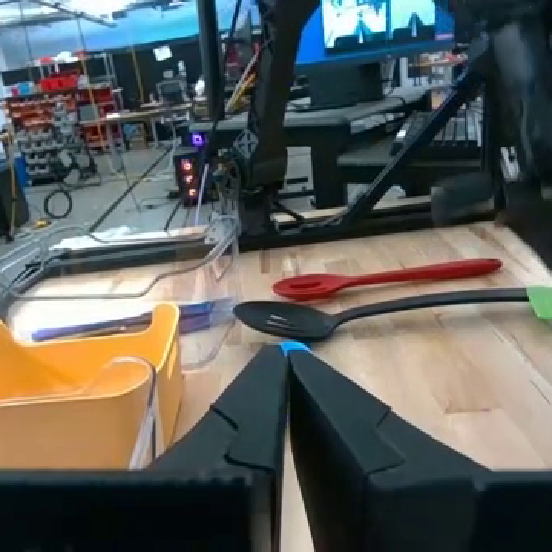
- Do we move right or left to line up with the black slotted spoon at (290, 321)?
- Looks like right.
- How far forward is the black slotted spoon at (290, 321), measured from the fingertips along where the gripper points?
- That'd be 36.4 cm.
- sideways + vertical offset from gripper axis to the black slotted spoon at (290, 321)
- The gripper should go 4.1 cm right and 15.8 cm down.
